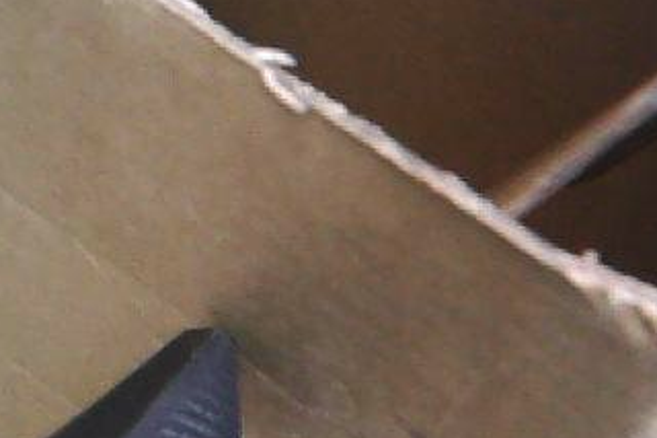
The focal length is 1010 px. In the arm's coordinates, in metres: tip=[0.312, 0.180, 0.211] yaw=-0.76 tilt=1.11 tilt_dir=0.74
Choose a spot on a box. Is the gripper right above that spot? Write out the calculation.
Box: at (432, 266)
Where the gripper would land: (485, 404)
Gap right in the image ≈ -0.010 m
Gap up in the image ≈ 0.002 m
Image right, in the arm's axes = (cos(yaw), sin(yaw)) = (cos(-0.76), sin(-0.76)) = (0.725, -0.689)
Image up, in the arm's axes = (-sin(yaw), cos(yaw)) = (0.689, 0.725)
Move = gap right × image right + gap up × image up = -0.010 × (0.725, -0.689) + 0.002 × (0.689, 0.725) = (-0.006, 0.008) m
Target = tip + move = (0.312, 0.180) + (-0.006, 0.008) = (0.306, 0.188) m
Length of the move = √((-0.006)² + 0.008²) = 0.010 m
Lined up (within 0.02 m)? 0.010 < 0.02, so yes
